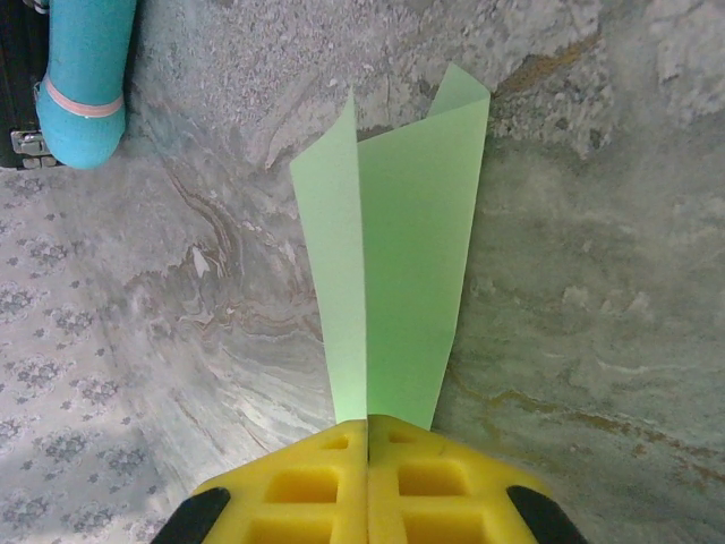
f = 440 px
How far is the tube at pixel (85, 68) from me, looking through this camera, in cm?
approximately 22.0 cm
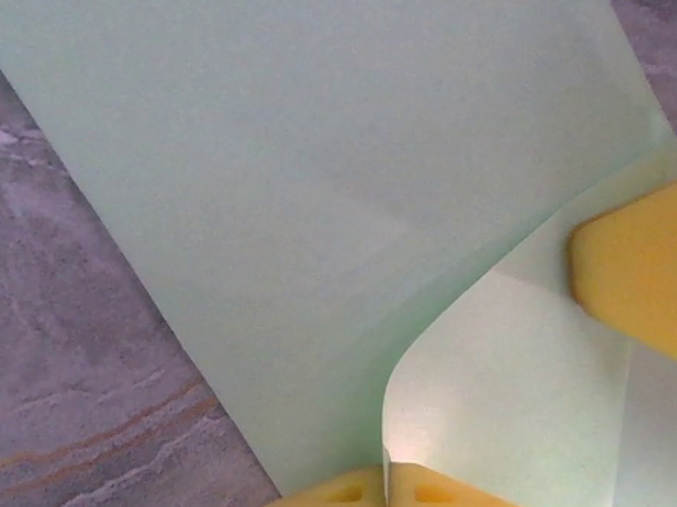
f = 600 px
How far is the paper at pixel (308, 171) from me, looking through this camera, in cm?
approximately 9.3 cm
